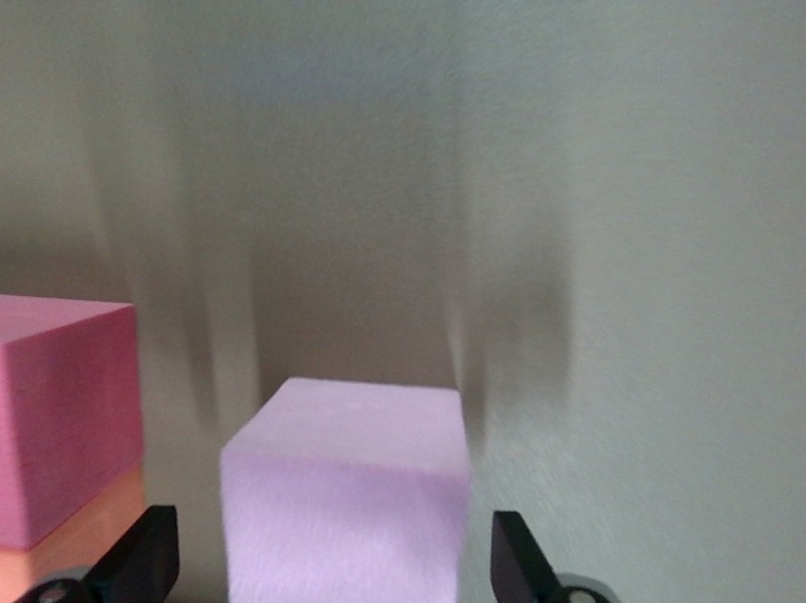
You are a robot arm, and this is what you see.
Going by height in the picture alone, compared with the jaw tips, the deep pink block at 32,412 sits higher.
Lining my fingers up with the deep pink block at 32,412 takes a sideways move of 8.3 centimeters to the left.
